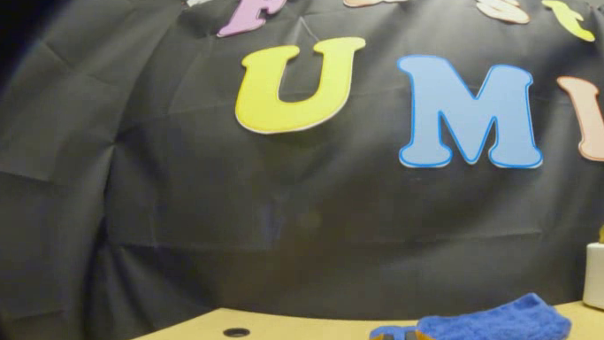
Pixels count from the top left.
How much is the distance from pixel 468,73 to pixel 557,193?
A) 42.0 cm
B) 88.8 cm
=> A)
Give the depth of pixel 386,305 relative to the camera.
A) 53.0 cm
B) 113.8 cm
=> A)
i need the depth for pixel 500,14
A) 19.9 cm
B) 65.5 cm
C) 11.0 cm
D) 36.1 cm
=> B)
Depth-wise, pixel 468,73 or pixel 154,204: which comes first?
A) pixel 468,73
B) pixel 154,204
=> A)
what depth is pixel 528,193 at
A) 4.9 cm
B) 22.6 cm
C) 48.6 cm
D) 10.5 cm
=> C)
